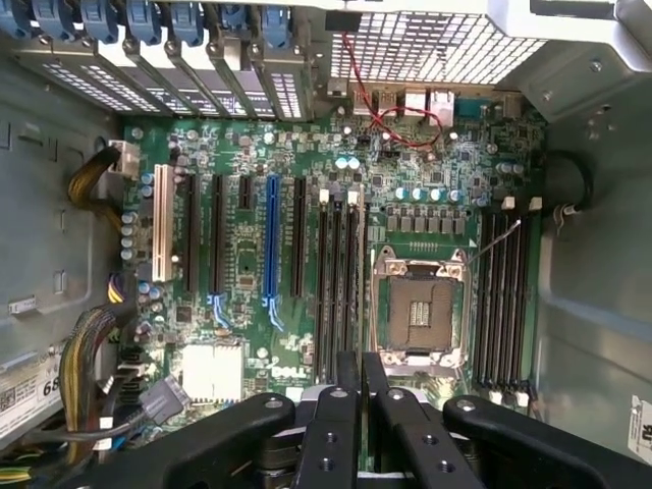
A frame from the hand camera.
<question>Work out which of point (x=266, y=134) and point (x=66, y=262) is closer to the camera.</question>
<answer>Point (x=66, y=262).</answer>
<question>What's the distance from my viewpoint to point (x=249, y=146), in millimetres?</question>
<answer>301 mm.</answer>
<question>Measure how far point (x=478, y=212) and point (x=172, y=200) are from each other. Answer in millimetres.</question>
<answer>231 mm.</answer>
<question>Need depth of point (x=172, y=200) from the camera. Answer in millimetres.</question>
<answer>299 mm.</answer>
